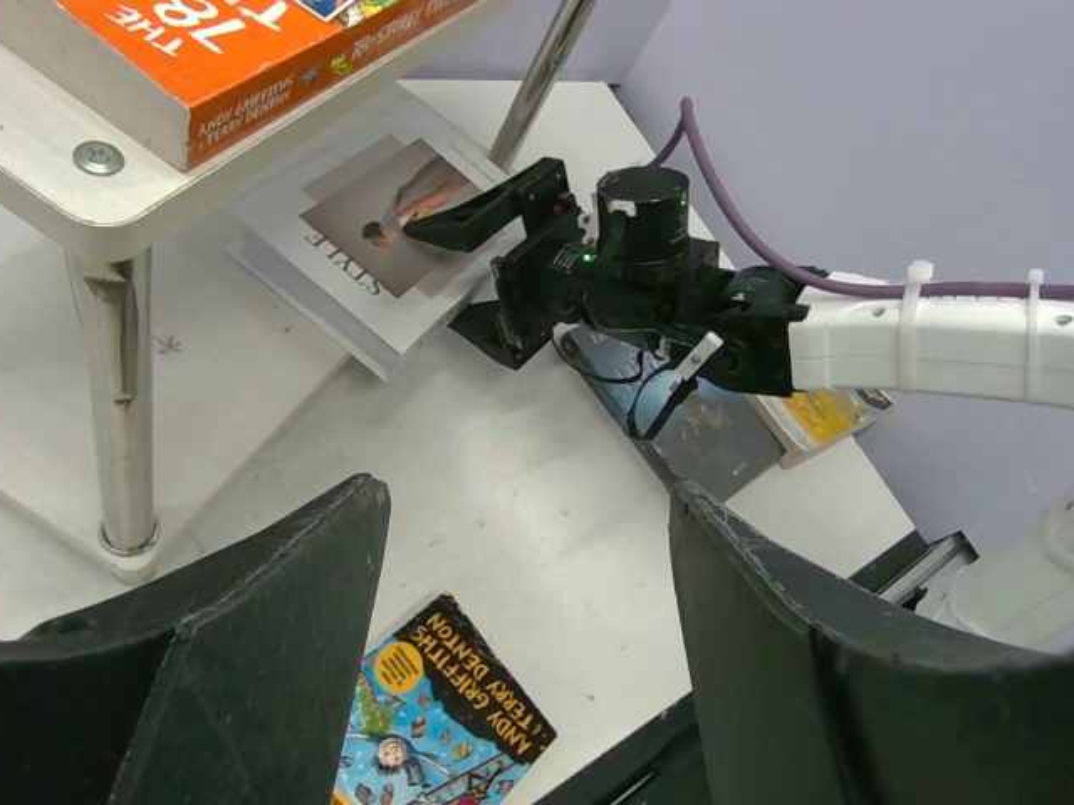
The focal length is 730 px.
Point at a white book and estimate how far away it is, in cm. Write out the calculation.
Pixel: (398, 166)
Edge pixels: (307, 160), (470, 295)
Apparent size = sqrt((470 - 307)**2 + (295 - 160)**2) = 212 px
Actual size ~ 16.1 cm
Distance = focal length * actual size / apparent size = 730 * 16.1 / 212 = 55.4 cm
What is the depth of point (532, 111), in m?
0.64
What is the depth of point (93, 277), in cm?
21.5
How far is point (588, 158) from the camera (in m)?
0.90
